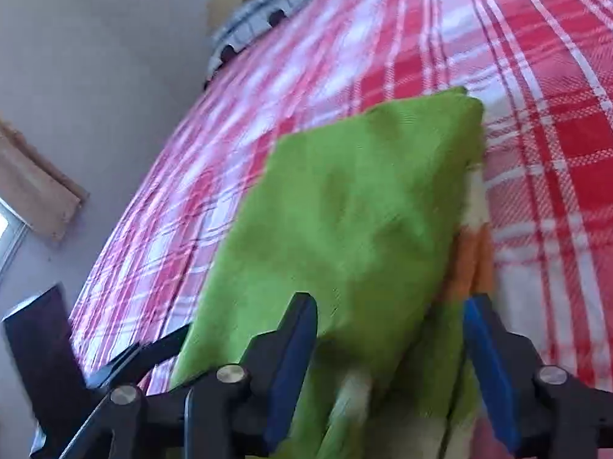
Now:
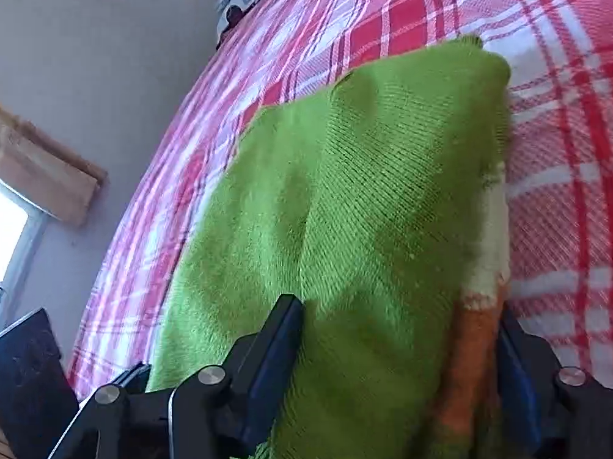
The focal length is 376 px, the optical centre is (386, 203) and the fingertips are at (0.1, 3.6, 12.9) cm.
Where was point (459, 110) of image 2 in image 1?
[451, 135]
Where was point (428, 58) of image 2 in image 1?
[431, 102]
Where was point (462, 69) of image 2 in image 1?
[454, 109]
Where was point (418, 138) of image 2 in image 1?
[425, 154]
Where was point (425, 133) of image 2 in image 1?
[430, 151]
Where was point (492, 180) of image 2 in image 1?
[473, 172]
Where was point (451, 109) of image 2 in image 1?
[446, 134]
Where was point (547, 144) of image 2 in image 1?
[510, 157]
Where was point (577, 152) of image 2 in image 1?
[529, 159]
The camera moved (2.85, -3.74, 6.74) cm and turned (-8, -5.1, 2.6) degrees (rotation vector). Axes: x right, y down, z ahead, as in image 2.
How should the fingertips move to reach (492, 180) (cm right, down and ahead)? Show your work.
In image 1: (473, 172)
Lens distortion: small
Without the rotation = (473, 172) rotated by (8, 5.1, -2.6) degrees = (509, 112)
Disparity in y = 112 - 180 = -68 px
Pixels from centre = 112 - 203 = -91 px
Depth = (focal length * move down - pixels from centre * move ahead) / disparity = (376 * (-3.74) - (-91) * 6.74) / (-68) = (-1406.24 - (-613.34)) / (-68) = -792.9 / (-68) = 11.7 cm
Right of the camera = (x - centre x) * depth / focal length = (492 - 386) * 11.7 / 376 = 3.3 cm
Down from the camera = (y - centre y) * depth / focal length = (180 - 203) * 11.7 / 376 = -0.7 cm
From the fingertips = (right, down, depth) - fingertips = (3.3, -0.7, 11.7) - (0.1, 3.6, 12.9) = (3.2, -4.3, -1.2) cm
Would closing now pinch that exact spot? no
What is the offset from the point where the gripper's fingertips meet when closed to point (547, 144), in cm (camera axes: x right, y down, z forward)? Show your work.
In image 1: (510, 157)
Lens distortion: large, but it mostly cancels out here
Without the rotation = (510, 157) rotated by (8, 5.1, -2.6) degrees = (549, 93)
Disparity in y = 93 - 144 = -51 px
Pixels from centre = 93 - 203 = -110 px
Depth = (focal length * move down - pixels from centre * move ahead) / disparity = (376 * (-3.74) - (-110) * 6.74) / (-51) = (-1406.24 - (-741.4)) / (-51) = -664.84 / (-51) = 13.0 cm
Right of the camera ≈ 6.1 cm
Down from the camera ≈ -2.2 cm
From the fingertips = (right, down, depth) - fingertips = (6.1, -2.2, 13.0) - (0.1, 3.6, 12.9) = (6.0, -5.8, 0.1) cm
Would closing now pinch that exact spot? no
